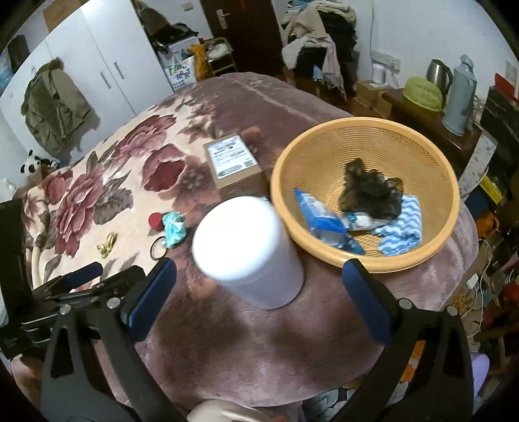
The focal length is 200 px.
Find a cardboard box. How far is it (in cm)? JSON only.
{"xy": [236, 173], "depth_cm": 35.2}
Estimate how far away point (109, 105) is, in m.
1.178
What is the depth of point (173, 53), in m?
1.241
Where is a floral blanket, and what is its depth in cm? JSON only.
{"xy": [210, 345], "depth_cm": 24.2}
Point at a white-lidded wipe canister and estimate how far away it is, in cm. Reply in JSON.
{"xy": [242, 246], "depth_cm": 17.8}
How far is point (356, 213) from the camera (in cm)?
25.9
